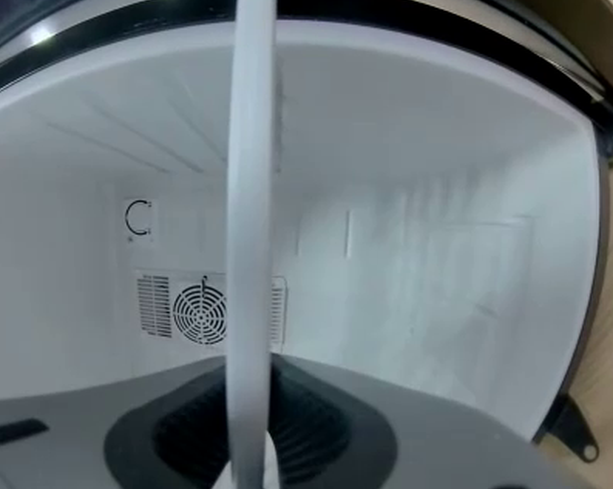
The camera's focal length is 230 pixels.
Operator: Does the camera see pixel [257, 43] at a greater distance than pixel [145, 113]? Yes or no?
Robot: no
Operator: Please identify which of pixel [73, 263] and the shelf @ [255, 158] is nearest the camera.
Robot: shelf @ [255, 158]
Operator: What is the depth value of pixel [85, 204]? Measure in cm. Digits only.
Robot: 17.8
